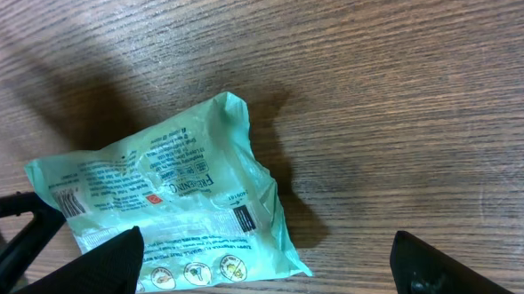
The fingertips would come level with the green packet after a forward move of 2.0cm.
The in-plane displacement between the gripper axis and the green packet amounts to 3.4cm to the left and 1.1cm up.
